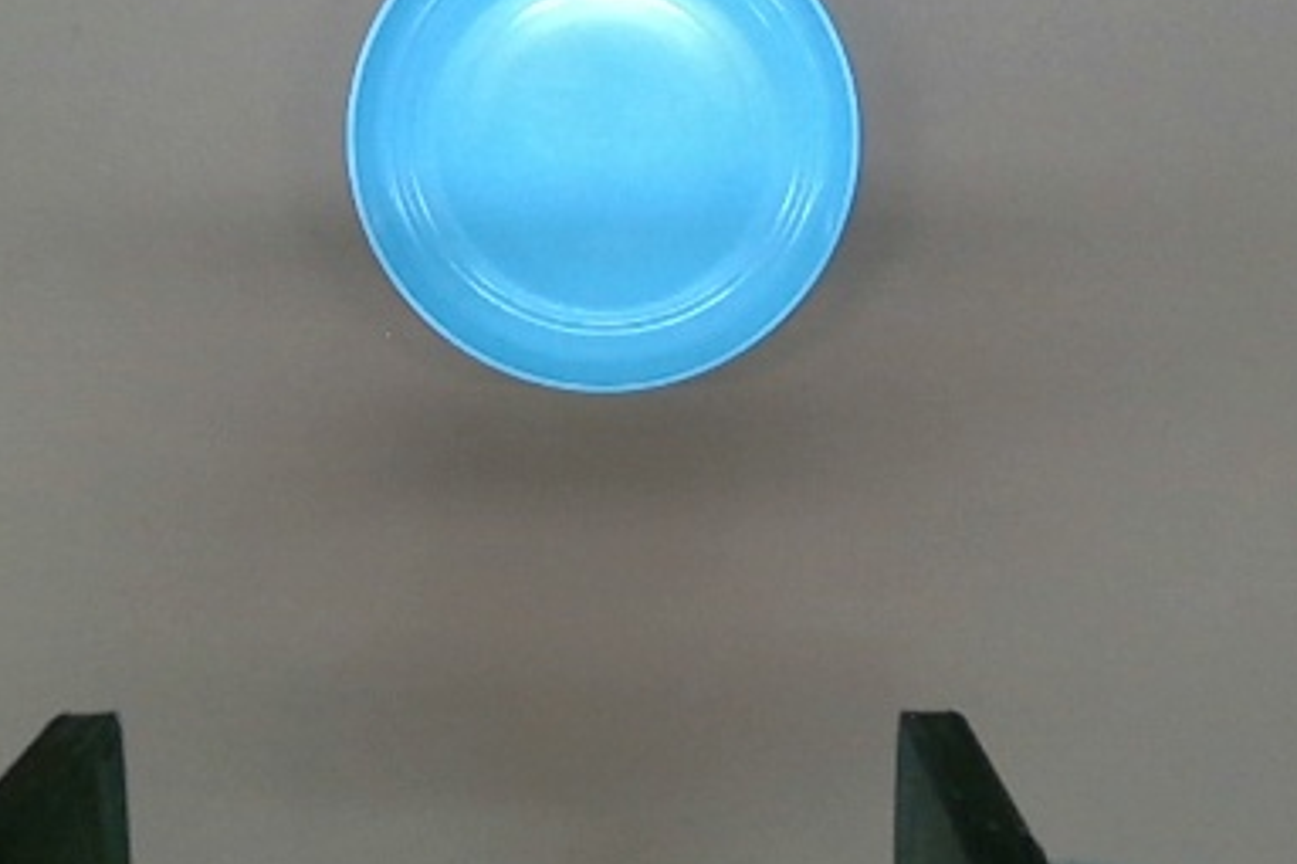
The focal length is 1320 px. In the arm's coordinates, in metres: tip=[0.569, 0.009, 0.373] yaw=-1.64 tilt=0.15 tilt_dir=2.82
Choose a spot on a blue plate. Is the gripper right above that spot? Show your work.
Blue plate: pixel (604, 96)
Spot straight below the gripper: (604, 180)
Offset right in the image ~ 0.001 m
Offset up in the image ~ 0.033 m
Image right, in the arm's axes = (cos(yaw), sin(yaw)) = (cos(-1.64), sin(-1.64)) = (-0.069, -0.998)
Image up, in the arm's axes = (-sin(yaw), cos(yaw)) = (0.998, -0.069)
Move = offset right * image right + offset up * image up = 0.001 * (-0.069, -0.998) + 0.033 * (0.998, -0.069) = (0.033, -0.003) m
Goal = tip + move = (0.569, 0.009) + (0.033, -0.003) = (0.602, 0.006) m
Distance to move = sqrt(0.033**2 + (-0.003)**2) = 0.033 m
Lined up (within 0.02 m)? 0.033 >= 0.02, so no
